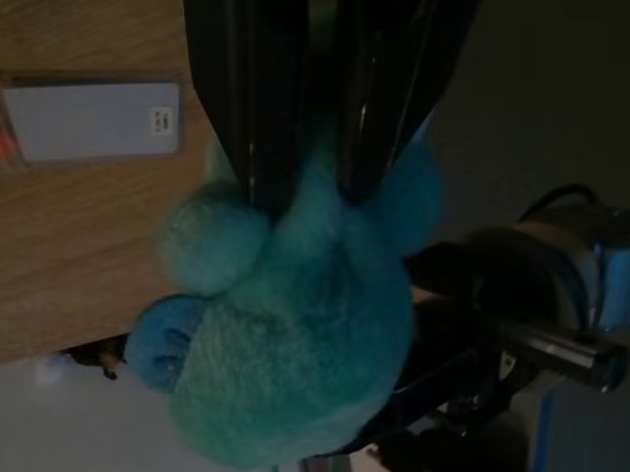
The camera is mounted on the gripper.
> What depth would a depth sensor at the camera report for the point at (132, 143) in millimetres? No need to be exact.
333 mm.
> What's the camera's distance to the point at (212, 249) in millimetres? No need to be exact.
90 mm.
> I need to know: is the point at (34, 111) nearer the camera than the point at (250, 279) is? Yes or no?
No.
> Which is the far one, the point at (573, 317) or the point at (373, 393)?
The point at (573, 317).
